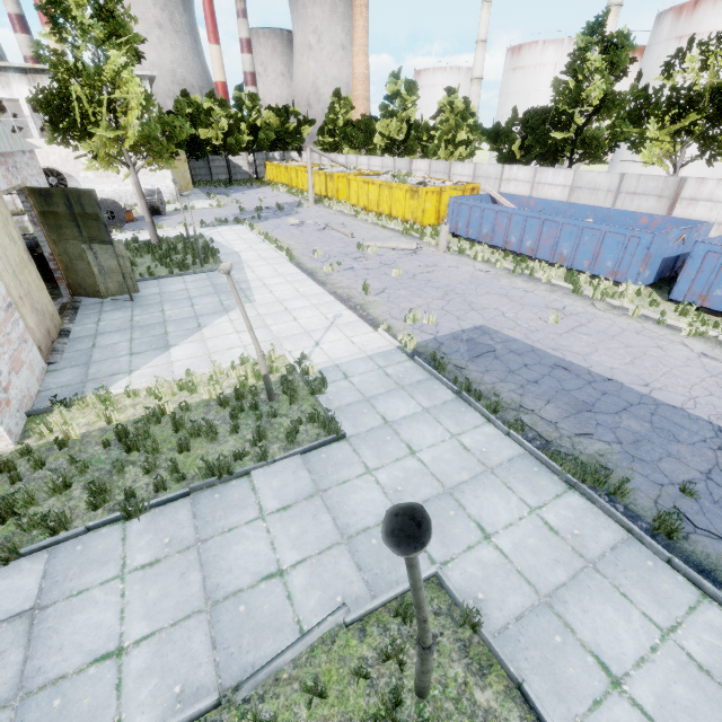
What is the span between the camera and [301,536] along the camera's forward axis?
562 cm

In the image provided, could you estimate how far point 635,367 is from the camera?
980 centimetres

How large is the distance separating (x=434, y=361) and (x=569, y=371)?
11.7ft

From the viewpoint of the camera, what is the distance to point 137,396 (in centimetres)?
866

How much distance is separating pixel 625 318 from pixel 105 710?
15.6 m

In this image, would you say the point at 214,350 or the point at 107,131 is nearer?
the point at 214,350

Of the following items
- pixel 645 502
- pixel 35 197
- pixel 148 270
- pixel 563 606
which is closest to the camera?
pixel 563 606

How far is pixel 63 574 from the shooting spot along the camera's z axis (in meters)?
5.13

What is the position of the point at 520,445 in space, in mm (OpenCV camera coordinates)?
(3214, 1692, 7270)

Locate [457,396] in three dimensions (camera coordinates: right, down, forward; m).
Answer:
(2.32, 0.86, 8.69)

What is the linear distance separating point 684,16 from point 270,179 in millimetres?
50037

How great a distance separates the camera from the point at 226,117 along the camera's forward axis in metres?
45.5

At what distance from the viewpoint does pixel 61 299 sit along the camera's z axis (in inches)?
542

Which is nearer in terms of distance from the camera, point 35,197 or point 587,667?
point 587,667

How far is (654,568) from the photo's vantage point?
520 cm

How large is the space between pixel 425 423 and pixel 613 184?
21.1m

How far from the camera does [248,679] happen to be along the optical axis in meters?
4.07

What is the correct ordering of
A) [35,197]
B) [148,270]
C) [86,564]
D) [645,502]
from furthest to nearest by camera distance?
[148,270] → [35,197] → [645,502] → [86,564]

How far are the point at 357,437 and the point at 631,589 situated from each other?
4.83m

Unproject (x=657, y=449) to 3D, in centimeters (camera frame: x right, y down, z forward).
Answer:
(590, 177, 720)

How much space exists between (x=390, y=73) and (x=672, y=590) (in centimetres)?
4599

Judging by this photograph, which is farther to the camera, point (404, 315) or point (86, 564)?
point (404, 315)

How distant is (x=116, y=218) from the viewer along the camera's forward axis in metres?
24.3
